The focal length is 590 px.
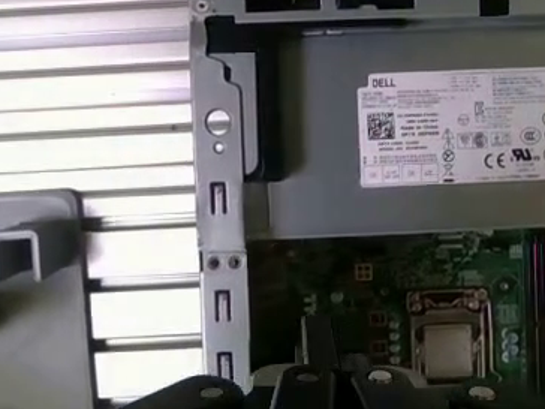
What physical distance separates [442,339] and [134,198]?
213 mm

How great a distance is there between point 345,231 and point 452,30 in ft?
0.281

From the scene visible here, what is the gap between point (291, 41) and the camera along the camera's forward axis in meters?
0.218

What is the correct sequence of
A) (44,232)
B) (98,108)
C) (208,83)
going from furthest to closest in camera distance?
1. (98,108)
2. (44,232)
3. (208,83)

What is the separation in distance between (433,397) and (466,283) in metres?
0.273

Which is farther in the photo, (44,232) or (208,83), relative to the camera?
(44,232)

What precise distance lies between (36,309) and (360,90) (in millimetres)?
271

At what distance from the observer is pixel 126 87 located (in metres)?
0.374

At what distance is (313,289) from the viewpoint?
1.220ft

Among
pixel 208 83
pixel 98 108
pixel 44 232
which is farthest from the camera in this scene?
pixel 98 108

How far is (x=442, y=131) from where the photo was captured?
0.221 meters

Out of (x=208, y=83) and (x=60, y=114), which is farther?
(x=60, y=114)

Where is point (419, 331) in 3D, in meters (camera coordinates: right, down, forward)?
(0.091, 0.078, 0.371)

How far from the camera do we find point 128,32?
14.57 inches

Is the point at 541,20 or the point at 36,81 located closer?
the point at 541,20

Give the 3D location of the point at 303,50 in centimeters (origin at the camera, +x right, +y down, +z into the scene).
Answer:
(1.2, -5.8, 21.8)

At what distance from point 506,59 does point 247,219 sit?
0.114 m

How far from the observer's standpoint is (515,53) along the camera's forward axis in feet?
0.712

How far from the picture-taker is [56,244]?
36.7 cm

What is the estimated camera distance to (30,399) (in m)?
0.392

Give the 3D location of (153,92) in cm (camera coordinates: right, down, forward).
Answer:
(-7.6, -7.2, 37.4)

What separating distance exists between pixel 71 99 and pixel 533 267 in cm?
30.9

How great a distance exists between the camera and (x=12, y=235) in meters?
0.342
